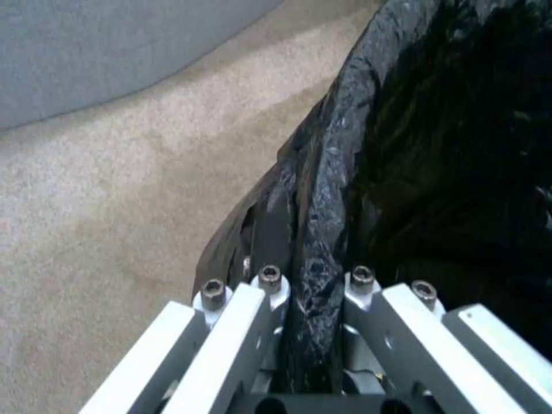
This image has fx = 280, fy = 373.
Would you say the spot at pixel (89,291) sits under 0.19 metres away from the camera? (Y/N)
N.

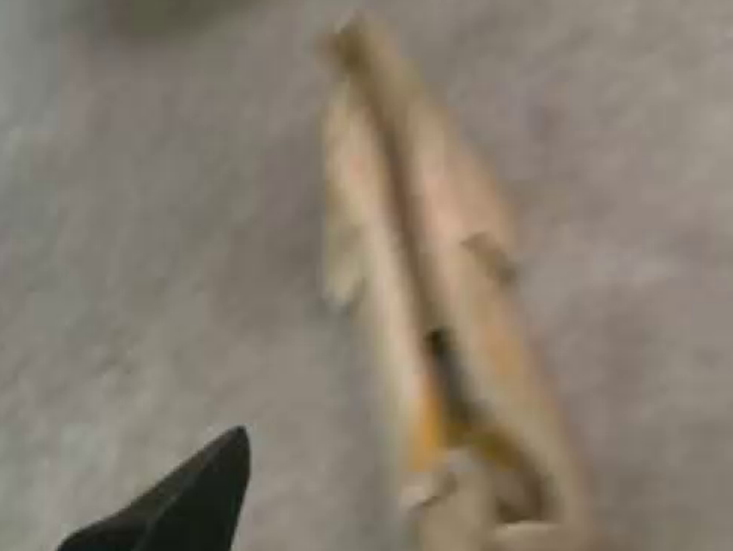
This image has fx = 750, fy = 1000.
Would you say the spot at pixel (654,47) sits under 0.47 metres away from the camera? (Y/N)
Y.

